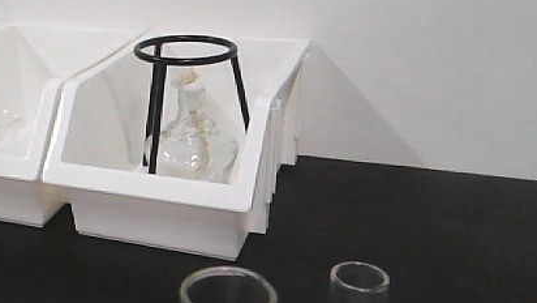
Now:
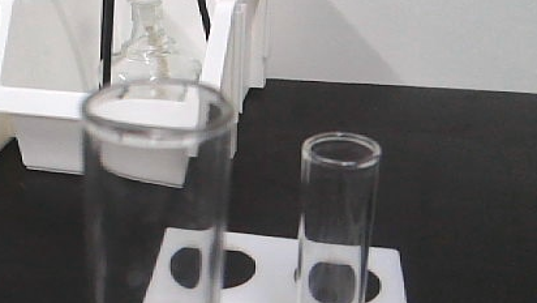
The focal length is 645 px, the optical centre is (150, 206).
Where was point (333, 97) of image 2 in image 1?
[359, 176]
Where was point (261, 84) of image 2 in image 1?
[292, 161]
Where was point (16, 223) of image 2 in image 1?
[69, 286]
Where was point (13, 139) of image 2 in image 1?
[67, 204]
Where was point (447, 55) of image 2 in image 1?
[467, 143]
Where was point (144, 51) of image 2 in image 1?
[187, 133]
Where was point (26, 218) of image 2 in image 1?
[78, 281]
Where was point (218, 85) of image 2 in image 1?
[255, 173]
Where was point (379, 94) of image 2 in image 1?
[403, 176]
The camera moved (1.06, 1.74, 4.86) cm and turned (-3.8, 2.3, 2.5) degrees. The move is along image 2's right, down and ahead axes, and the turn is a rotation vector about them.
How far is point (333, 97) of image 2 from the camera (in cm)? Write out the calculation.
Same point in image 1: (359, 176)
Lens distortion: small
With the camera's turn undone = (359, 176) rotated by (3.8, -2.3, -2.5) degrees = (329, 125)
Disparity in y = 125 - 97 = 28 px
Pixels from centre = 125 - 206 = -81 px
Depth = (focal length * move down - pixels from centre * move ahead) / disparity = (645 * 1.74 - (-81) * 4.86) / 28 = (1122.3 - (-393.66)) / 28 = 1515.96 / 28 = 54.1 cm
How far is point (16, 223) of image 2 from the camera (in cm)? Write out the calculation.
Same point in image 1: (69, 286)
Lens distortion: small
With the camera's turn undone = (69, 286) rotated by (3.8, -2.3, -2.5) degrees = (46, 247)
Disparity in x = 46 - 16 = 30 px
Pixels from centre = 46 - 150 = -104 px
Depth = (focal length * move right - pixels from centre * move ahead) / disparity = (645 * 1.06 - (-104) * 4.86) / 30 = (683.7 - (-505.44)) / 30 = 1189.14 / 30 = 39.6 cm
